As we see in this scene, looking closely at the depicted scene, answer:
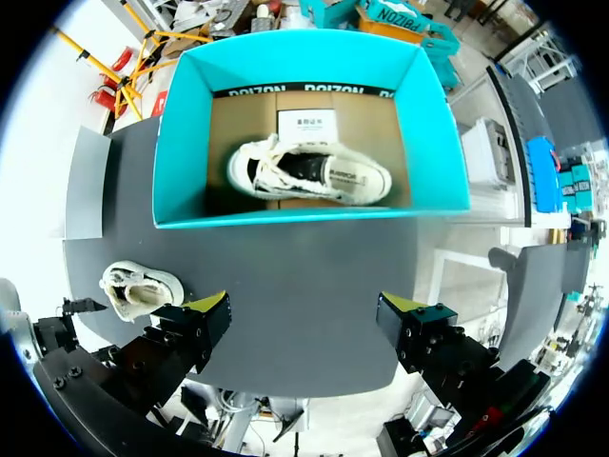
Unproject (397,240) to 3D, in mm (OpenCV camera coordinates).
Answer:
(173, 26, 352)

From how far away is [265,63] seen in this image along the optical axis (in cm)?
25.6

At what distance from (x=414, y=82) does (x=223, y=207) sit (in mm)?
418

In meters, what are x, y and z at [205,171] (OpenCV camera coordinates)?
(-0.186, -0.101, 0.330)

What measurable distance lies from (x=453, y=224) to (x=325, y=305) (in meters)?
0.450

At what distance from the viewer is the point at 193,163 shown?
0.287 m

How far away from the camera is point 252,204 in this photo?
344 millimetres

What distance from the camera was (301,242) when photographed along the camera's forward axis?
1.145 ft

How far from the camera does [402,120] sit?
12.98 inches

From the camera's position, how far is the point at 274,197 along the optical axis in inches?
12.29

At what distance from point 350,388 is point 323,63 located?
0.684 metres

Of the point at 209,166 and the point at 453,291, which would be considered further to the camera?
the point at 453,291

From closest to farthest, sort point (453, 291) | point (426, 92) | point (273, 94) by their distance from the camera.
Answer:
point (426, 92), point (273, 94), point (453, 291)

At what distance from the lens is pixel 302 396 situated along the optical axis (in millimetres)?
358

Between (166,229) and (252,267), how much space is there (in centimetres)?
20.5

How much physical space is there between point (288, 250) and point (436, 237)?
40.1 centimetres

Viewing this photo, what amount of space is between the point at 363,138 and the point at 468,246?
511 millimetres

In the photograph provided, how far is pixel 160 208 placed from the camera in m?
0.202

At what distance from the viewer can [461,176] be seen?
0.677 feet

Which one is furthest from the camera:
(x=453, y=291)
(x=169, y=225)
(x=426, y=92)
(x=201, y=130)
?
(x=453, y=291)

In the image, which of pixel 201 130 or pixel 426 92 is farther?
pixel 201 130

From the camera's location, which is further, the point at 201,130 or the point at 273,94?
the point at 273,94

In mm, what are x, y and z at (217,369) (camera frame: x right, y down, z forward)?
(-208, 338, 352)
